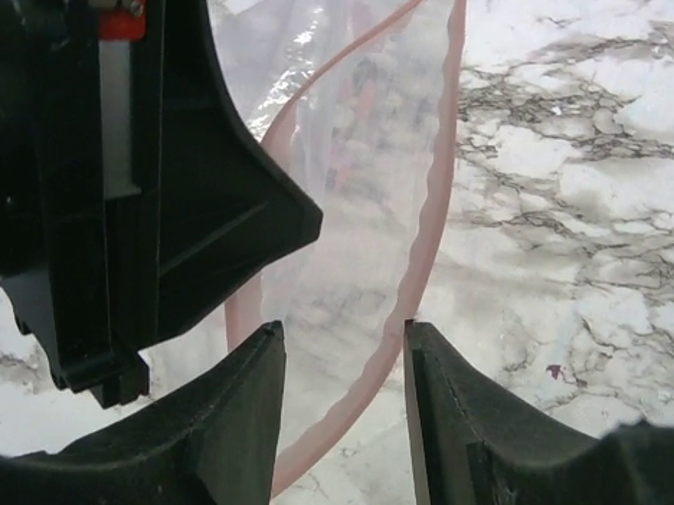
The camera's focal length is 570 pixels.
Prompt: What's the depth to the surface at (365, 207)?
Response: Somewhere near 437 millimeters.

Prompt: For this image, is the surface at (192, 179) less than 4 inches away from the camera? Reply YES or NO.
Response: NO

